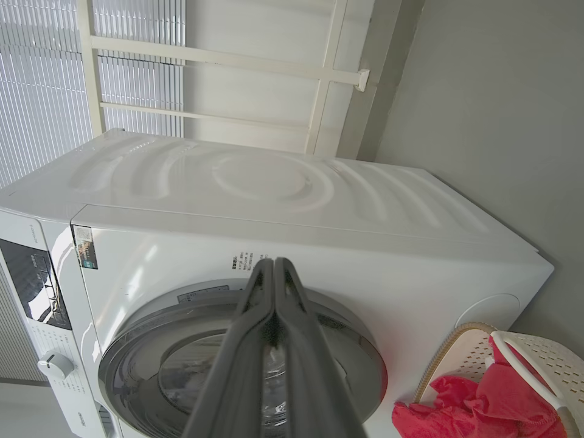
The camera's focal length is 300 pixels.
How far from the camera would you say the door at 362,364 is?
456 millimetres
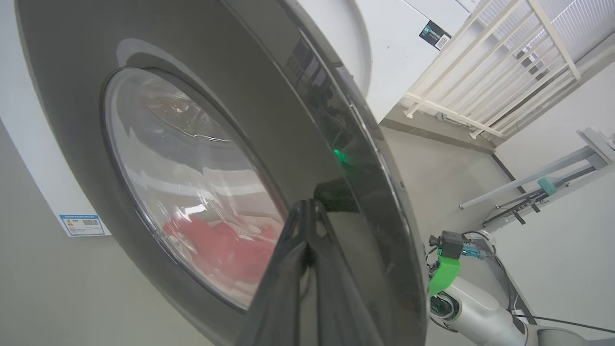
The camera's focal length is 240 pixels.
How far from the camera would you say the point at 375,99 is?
423 millimetres
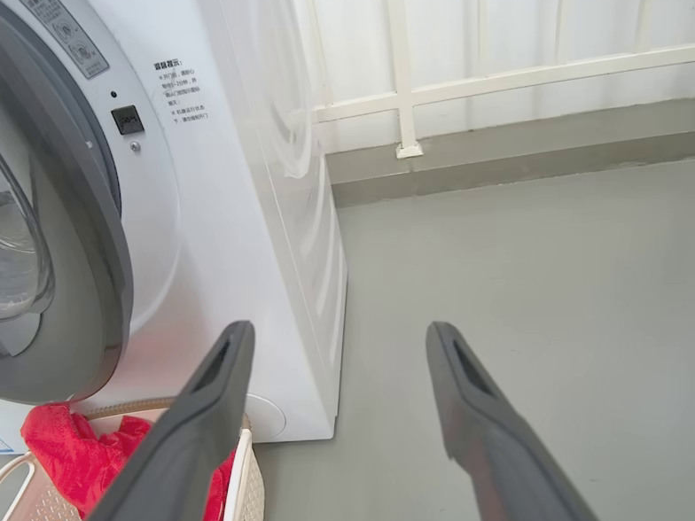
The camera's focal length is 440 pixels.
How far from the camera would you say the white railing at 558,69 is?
1155 millimetres
